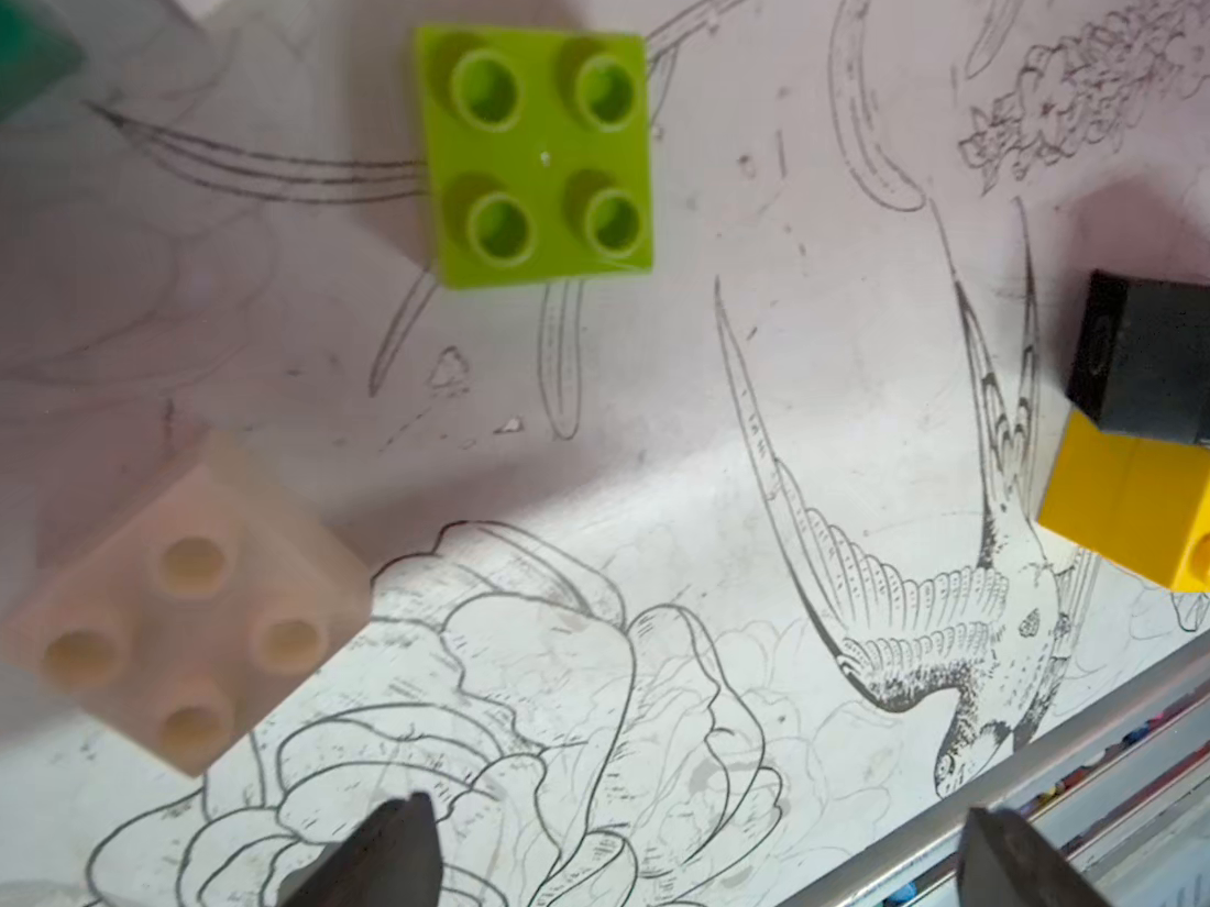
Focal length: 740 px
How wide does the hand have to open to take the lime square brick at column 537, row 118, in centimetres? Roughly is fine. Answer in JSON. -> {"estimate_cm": 3}
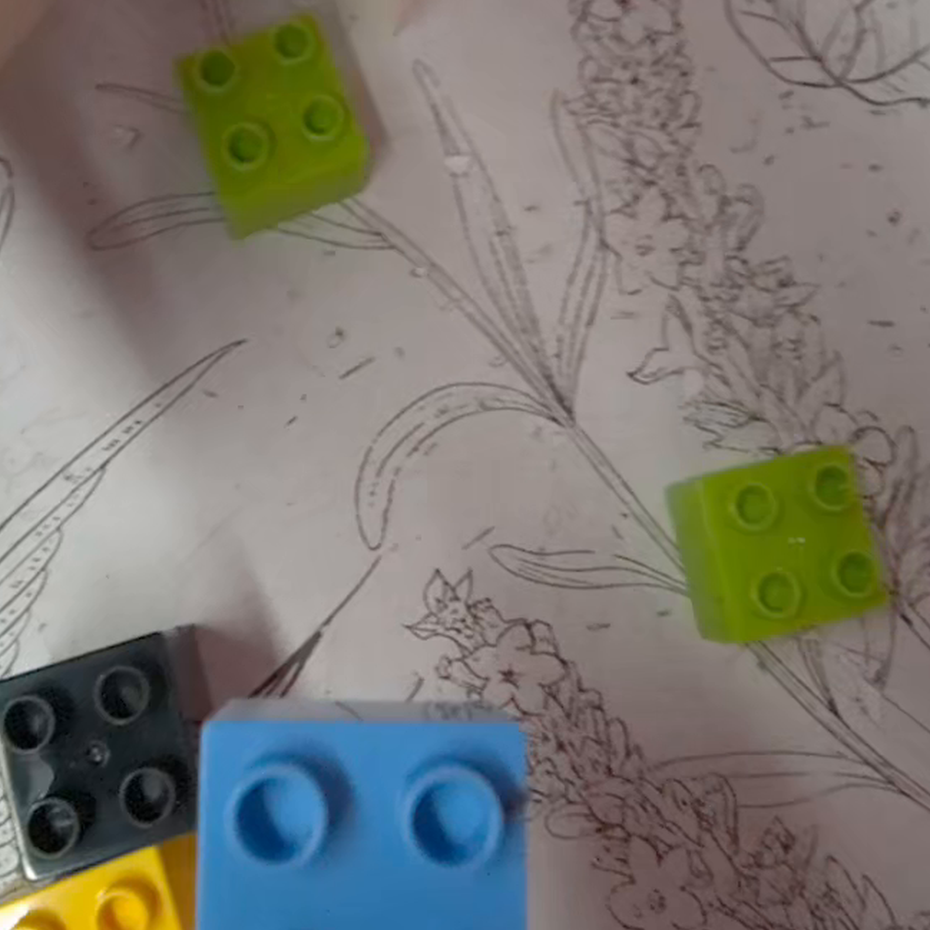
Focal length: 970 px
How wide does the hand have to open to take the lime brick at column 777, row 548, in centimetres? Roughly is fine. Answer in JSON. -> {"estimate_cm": 4}
